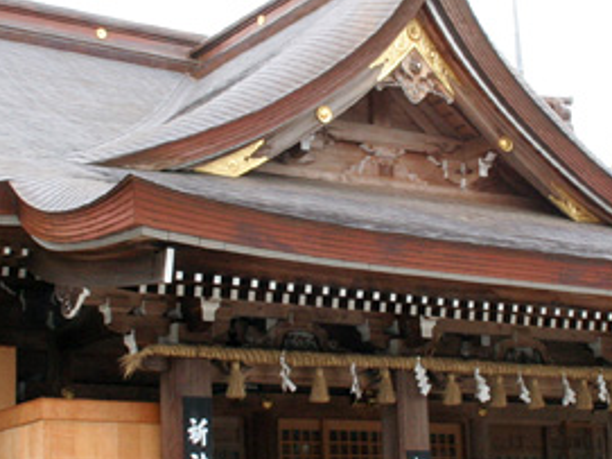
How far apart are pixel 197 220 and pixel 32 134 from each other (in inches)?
210

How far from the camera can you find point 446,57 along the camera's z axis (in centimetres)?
1457

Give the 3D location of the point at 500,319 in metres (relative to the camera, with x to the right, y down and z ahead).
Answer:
(1.82, 0.85, 12.95)

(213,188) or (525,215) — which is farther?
(525,215)

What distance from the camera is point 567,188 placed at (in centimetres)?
1560

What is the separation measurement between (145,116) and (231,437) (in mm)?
6025

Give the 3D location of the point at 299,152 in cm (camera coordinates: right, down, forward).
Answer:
(-7, -79, 1430)

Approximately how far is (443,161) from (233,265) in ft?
15.9

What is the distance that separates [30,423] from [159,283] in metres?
1.61

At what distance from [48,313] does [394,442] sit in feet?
11.2

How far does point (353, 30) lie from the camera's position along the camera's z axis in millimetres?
14197

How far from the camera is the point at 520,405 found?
16042mm

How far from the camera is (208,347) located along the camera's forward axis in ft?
37.6

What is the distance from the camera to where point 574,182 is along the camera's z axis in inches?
610

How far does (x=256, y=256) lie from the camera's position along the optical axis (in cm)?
1097

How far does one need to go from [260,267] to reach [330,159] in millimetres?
3639

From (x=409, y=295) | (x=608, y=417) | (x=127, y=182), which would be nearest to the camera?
(x=127, y=182)

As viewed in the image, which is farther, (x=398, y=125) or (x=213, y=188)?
(x=398, y=125)

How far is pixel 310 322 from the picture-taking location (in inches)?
488

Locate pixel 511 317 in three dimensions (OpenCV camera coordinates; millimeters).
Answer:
(1937, 832, 13027)

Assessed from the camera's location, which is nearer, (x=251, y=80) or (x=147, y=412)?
(x=147, y=412)

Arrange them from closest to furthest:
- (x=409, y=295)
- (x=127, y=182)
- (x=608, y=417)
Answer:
(x=127, y=182) → (x=409, y=295) → (x=608, y=417)

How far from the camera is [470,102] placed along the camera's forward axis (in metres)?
14.8
